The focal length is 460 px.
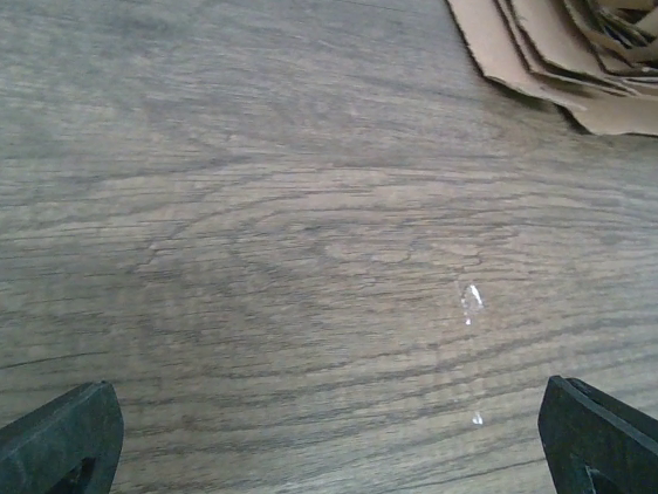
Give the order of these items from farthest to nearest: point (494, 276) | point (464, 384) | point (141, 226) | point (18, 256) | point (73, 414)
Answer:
1. point (494, 276)
2. point (464, 384)
3. point (141, 226)
4. point (18, 256)
5. point (73, 414)

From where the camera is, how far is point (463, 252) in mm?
253

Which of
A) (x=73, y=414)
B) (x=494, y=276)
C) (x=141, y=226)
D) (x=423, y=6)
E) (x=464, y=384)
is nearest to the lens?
(x=73, y=414)

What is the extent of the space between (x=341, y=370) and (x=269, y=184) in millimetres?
96

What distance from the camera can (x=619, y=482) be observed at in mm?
71

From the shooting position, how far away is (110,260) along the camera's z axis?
0.19 m

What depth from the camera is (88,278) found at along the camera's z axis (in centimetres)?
18.0

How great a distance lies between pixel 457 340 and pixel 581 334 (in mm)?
85

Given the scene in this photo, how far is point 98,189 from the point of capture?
19.7 centimetres

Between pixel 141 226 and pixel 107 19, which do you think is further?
pixel 107 19

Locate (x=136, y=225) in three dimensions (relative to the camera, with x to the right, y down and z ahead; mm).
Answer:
(-83, -9, 196)

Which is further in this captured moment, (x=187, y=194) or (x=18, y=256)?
(x=187, y=194)

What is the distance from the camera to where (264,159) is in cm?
23.4

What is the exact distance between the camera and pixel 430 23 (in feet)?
1.11

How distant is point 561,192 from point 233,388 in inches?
9.77

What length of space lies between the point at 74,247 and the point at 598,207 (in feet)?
1.04

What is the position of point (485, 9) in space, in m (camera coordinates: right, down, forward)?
(0.126, -0.190, 0.363)

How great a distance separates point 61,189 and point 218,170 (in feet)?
0.22

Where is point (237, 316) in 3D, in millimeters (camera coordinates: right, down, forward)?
(-39, 29, 195)

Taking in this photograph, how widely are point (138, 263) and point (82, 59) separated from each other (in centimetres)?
11.3

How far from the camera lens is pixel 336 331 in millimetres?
207

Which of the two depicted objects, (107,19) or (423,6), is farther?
(423,6)

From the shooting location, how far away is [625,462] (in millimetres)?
69
